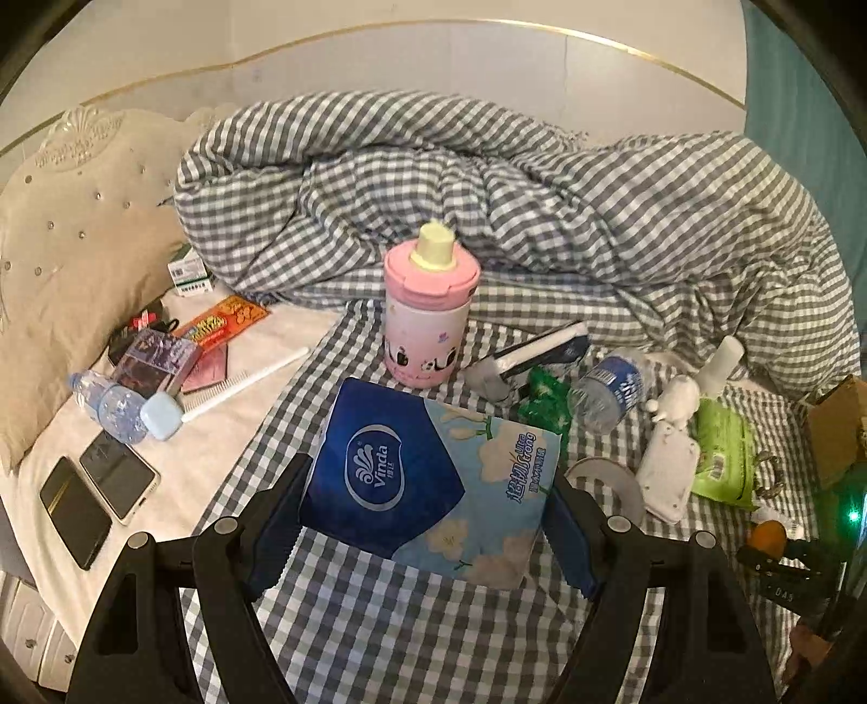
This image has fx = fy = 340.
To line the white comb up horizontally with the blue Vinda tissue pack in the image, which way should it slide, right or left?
Right
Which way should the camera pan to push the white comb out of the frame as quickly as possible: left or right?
Right
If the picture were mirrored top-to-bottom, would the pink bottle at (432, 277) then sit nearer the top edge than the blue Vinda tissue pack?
No
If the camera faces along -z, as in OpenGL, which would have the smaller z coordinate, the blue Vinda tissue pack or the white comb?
The white comb
